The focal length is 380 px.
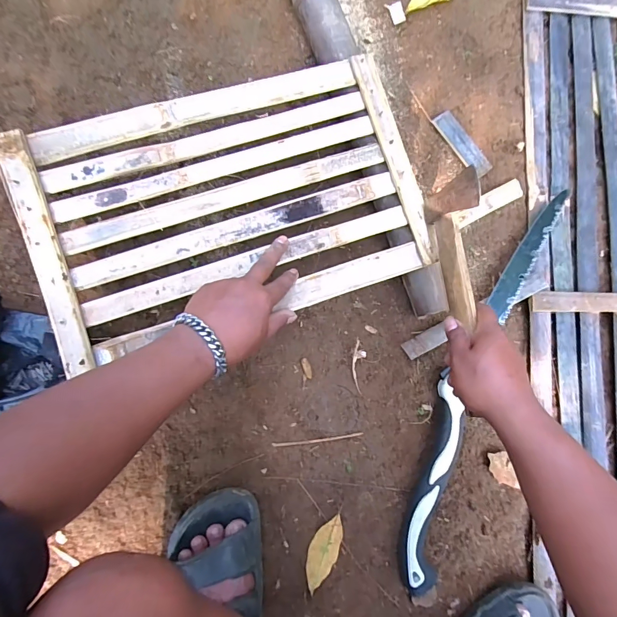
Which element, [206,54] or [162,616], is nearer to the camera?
[162,616]

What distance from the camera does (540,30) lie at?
1.928 ft

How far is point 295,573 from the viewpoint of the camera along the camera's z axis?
1.720 ft

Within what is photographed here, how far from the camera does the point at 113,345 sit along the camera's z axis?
42.6 centimetres

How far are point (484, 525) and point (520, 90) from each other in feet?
2.149

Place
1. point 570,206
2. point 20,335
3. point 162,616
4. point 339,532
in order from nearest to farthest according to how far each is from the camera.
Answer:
point 162,616
point 20,335
point 339,532
point 570,206

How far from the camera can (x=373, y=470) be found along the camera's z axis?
54.1 centimetres

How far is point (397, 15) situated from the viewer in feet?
1.884

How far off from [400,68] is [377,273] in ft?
1.116

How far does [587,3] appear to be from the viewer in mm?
586

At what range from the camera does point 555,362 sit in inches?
22.37

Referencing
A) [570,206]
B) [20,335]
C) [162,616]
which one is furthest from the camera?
[570,206]

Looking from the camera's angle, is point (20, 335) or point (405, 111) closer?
point (20, 335)

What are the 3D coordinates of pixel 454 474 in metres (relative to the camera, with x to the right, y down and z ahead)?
(0.212, 0.241, 0.550)

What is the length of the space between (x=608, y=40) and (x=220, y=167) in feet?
2.125

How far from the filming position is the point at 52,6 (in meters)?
0.530

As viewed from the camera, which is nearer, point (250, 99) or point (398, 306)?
point (250, 99)

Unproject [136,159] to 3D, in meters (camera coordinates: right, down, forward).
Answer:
(-0.206, -0.178, 0.453)

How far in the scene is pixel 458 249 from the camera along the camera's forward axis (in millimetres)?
441

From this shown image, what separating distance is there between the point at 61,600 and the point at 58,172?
1.409 feet

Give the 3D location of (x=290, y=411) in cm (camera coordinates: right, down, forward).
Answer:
(-2.6, 14.5, 53.4)

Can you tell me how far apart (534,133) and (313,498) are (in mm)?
634

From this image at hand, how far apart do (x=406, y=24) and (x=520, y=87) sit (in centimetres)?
20.2
